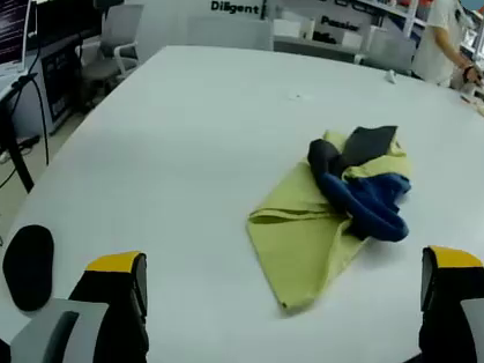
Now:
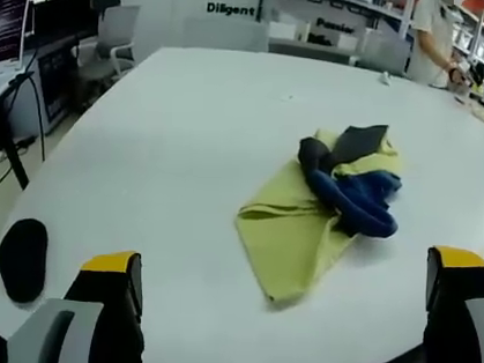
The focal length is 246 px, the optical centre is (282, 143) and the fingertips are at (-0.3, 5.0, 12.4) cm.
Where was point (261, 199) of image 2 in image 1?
[271, 204]
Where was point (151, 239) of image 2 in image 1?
[158, 242]
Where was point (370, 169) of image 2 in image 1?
[380, 171]
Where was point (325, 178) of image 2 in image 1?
[335, 181]
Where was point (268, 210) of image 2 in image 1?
[279, 215]
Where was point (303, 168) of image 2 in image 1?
[313, 170]
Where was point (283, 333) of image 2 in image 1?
[293, 338]
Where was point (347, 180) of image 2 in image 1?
[357, 183]
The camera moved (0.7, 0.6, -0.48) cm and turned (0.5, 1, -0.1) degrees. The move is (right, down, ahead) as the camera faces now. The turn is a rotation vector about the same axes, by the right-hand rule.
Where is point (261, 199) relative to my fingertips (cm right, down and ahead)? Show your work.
In image 1: (271, 204)
Lens distortion: small
With the camera's turn undone = (271, 204) rotated by (-0.5, -1, 0.1) degrees = (267, 206)
Shift in y = 206 − 199 = 7 px, too small to triangulate
Depth by eye ≈ 28.9 cm
Right of the camera ≈ -2.6 cm
Down from the camera ≈ 6.8 cm
From the fingertips = (right, down, depth) − fingertips = (-2.6, 6.8, 28.9) − (-0.3, 5.0, 12.4) = (-2.3, 1.8, 16.5) cm
Would closing now pinch that exact spot? no
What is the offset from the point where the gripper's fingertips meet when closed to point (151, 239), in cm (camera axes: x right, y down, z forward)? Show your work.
In image 1: (158, 242)
Lens distortion: too large to triangulate
Depth by eye ≈ 21.3 cm
Right of the camera ≈ -13.5 cm
Down from the camera ≈ 10.0 cm
From the fingertips = (right, down, depth) − fingertips = (-13.5, 10.0, 21.3) − (-0.3, 5.0, 12.4) = (-13.2, 5.0, 8.9) cm
Would closing now pinch that exact spot? no
